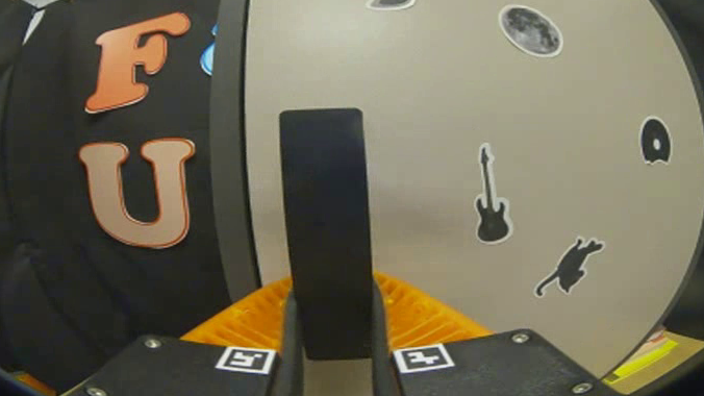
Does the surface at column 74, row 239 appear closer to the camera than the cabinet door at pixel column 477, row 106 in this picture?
no
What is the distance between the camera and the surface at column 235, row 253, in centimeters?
15.3 cm
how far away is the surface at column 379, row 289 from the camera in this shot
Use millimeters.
133 mm
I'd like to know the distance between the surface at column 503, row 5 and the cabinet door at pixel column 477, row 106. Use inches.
3.4 in
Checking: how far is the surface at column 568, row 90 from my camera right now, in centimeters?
16.6 cm
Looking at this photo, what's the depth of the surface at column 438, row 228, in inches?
6.4 in
